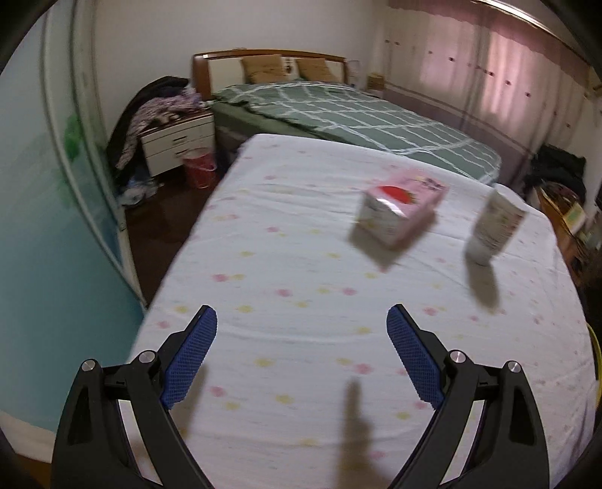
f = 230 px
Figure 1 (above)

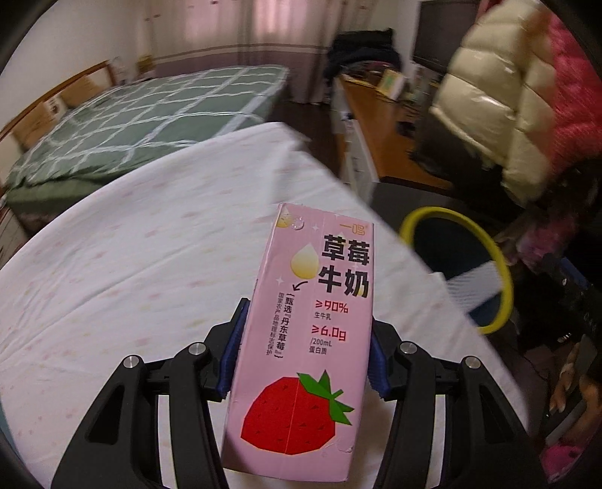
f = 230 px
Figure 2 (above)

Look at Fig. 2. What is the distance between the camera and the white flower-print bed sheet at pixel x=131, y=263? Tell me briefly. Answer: Maybe 19.5 centimeters.
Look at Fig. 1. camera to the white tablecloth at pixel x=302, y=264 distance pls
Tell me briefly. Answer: Roughly 18.1 centimeters from the viewpoint.
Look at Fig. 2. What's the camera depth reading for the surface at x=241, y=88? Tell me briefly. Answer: It's about 108.5 centimeters away.
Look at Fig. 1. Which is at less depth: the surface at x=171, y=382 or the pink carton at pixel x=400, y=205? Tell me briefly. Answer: The surface at x=171, y=382, it seems.
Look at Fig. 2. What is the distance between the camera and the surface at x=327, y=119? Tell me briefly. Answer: Approximately 222.6 centimeters.
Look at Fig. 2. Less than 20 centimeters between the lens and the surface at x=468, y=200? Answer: nope
